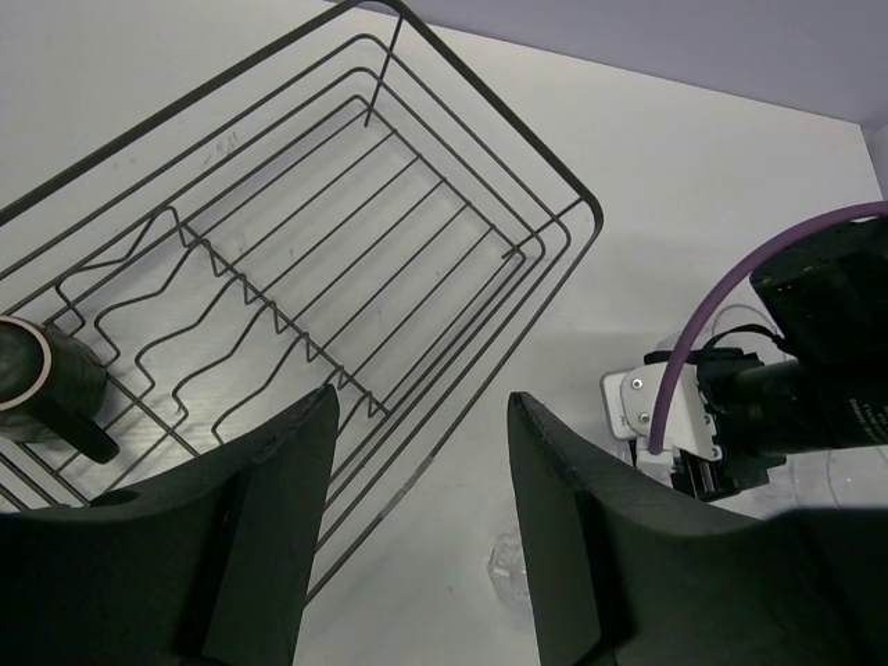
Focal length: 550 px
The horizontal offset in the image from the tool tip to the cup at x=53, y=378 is 0.197 meters to the left.
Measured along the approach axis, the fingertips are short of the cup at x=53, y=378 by 0.077 meters.
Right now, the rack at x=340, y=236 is 0.332 meters from the gripper tips.
